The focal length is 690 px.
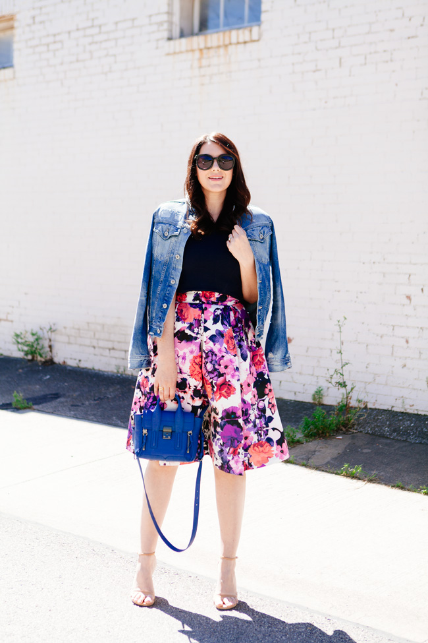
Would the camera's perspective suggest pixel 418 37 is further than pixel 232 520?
Yes

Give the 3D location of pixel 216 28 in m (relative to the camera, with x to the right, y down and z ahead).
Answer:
(0.03, -2.98, 7.02)

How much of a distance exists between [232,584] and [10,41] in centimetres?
789

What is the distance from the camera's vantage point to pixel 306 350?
6293 mm

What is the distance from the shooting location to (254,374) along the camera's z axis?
117 inches

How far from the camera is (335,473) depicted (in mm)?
4488

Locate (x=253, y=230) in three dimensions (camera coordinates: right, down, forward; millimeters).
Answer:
(168, -390, 2953)

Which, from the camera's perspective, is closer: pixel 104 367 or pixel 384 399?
pixel 384 399

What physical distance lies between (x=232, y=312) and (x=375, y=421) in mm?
3036

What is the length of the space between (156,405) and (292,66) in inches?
172

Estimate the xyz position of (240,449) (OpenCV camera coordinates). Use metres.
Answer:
(0.11, 0.53, 2.84)

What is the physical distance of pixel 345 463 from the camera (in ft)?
15.3

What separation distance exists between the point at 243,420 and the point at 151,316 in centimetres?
59

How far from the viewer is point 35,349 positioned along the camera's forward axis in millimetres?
8258

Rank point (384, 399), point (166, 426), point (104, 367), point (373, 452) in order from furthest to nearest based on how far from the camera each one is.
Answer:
point (104, 367) → point (384, 399) → point (373, 452) → point (166, 426)

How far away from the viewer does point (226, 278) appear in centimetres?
289

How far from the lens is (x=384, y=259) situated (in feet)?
19.1

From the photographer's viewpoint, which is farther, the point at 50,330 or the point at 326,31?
the point at 50,330

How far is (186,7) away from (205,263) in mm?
5260

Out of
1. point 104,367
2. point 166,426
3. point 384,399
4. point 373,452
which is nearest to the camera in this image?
point 166,426

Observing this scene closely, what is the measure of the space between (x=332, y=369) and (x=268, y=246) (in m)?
3.35

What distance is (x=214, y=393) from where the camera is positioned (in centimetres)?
284

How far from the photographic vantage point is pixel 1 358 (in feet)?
28.5
